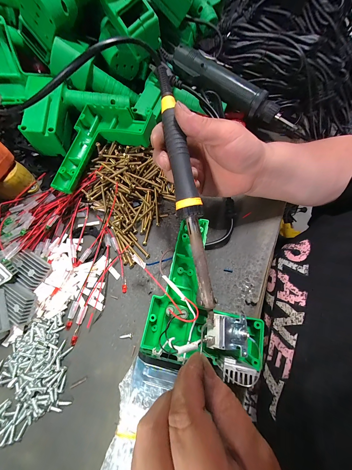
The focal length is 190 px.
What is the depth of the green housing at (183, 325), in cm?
20.1
